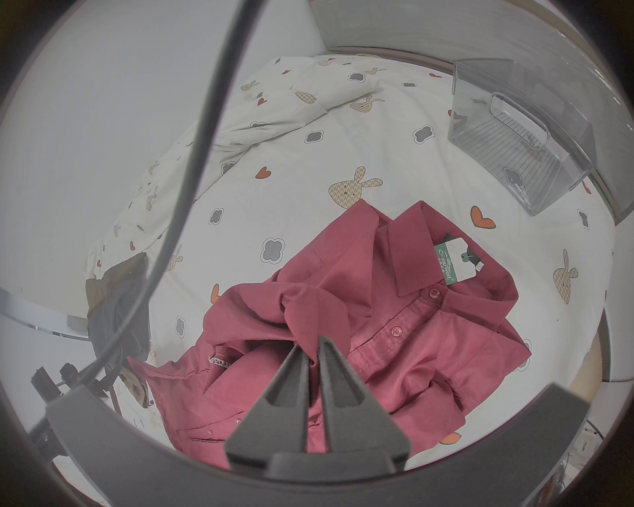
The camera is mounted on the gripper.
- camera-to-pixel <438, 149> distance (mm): 229
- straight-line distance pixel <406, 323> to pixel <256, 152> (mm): 479
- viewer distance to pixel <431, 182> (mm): 219
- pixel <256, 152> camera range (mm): 386
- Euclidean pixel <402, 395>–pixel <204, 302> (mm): 342
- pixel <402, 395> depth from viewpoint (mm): 121
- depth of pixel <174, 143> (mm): 583
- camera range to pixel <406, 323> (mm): 172
